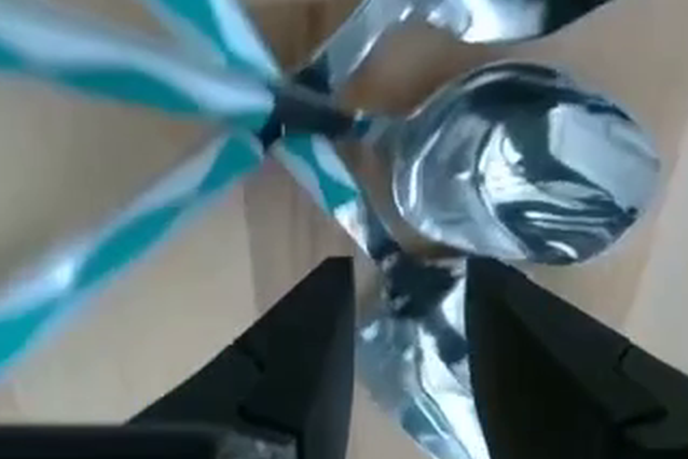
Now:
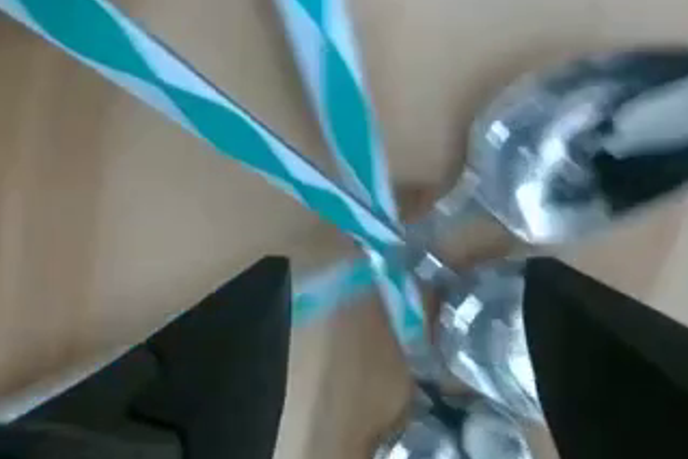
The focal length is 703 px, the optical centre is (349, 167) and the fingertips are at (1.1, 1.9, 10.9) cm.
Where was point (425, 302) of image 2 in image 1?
[359, 168]
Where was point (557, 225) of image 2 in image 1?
[518, 16]
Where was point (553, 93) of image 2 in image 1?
out of view
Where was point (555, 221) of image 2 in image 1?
[513, 11]
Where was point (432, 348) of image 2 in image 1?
[383, 217]
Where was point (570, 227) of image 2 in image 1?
[542, 24]
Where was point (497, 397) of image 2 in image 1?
[484, 257]
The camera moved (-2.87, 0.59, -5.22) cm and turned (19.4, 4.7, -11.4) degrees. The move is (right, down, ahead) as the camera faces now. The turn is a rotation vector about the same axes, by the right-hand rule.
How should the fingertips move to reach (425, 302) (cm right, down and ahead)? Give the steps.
Same point in image 1: (359, 168)
Lens distortion: small
With the camera's turn undone = (359, 168) rotated by (-19.4, -4.7, 11.4) degrees = (275, 411)
Shift in x = 275 - 425 = -150 px
Pixels from centre = 275 - 349 = -74 px
Depth = (focal length × move right - pixels from centre × move ahead) / shift = (703 × (-2.87) - (-74) × (-5.22)) / (-150) = (-2017.61 - 386.28) / (-150) = -2403.89 / (-150) = 16.0 cm
Right of the camera = (x - centre x) × depth / focal length = (425 - 349) × 16.0 / 703 = 1.7 cm
Down from the camera = (y - centre y) × depth / focal length = (302 - 167) × 16.0 / 703 = 3.1 cm
From the fingertips = (right, down, depth) - fingertips = (1.7, 3.1, 16.0) - (1.1, 1.9, 10.9) = (0.6, 1.2, 5.1) cm
Would the fingertips close on that exact spot? no
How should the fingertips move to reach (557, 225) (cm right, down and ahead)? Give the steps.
Same point in image 1: (518, 16)
Lens distortion: small
With the camera's turn undone = (518, 16) rotated by (-19.4, -4.7, 11.4) degrees = (459, 286)
Shift in x = 459 - 557 = -98 px
Pixels from centre = 459 - 349 = 110 px
Depth = (focal length × move right - pixels from centre × move ahead) / shift = (703 × (-2.87) - 110 × (-5.22)) / (-98) = (-2017.61 - (-574.2)) / (-98) = -1443.41 / (-98) = 14.7 cm
Right of the camera = (x - centre x) × depth / focal length = (557 - 349) × 14.7 / 703 = 4.3 cm
Down from the camera = (y - centre y) × depth / focal length = (225 - 167) × 14.7 / 703 = 1.2 cm
From the fingertips = (right, down, depth) - fingertips = (4.3, 1.2, 14.7) - (1.1, 1.9, 10.9) = (3.2, -0.7, 3.8) cm
Would the fingertips close on that exact spot? no
